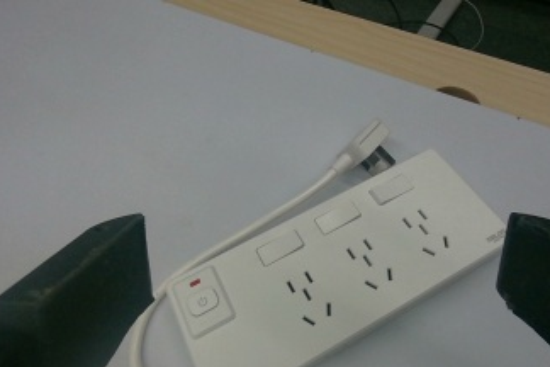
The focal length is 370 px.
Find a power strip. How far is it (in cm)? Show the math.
Location: (297, 293)
Edge pixels: (190, 349), (483, 202)
Apparent size = sqrt((483 - 190)^2 + (349 - 202)^2) = 328 px
Physical size ≈ 20.9 cm
Distance from the camera = focal length * physical size / apparent size = 370 * 20.9 / 328 = 23.6 cm
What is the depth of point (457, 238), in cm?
23.6
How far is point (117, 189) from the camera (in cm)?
30.5
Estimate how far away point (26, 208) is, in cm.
30.3
